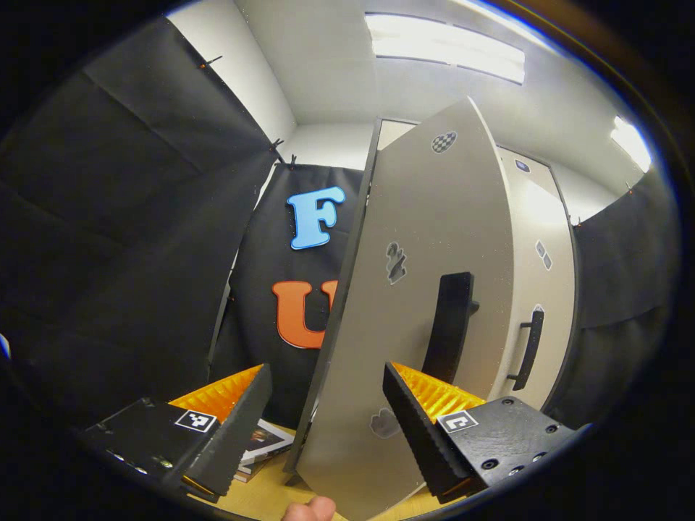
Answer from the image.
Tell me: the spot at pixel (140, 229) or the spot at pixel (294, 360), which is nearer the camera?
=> spot at pixel (140, 229)
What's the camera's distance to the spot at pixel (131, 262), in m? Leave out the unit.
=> 0.416
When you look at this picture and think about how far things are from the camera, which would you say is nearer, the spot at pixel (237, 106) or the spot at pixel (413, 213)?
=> spot at pixel (413, 213)
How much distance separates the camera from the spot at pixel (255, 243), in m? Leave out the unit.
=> 0.925
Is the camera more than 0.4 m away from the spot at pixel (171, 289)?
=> yes
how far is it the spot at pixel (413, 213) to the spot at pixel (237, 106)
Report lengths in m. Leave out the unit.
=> 0.914
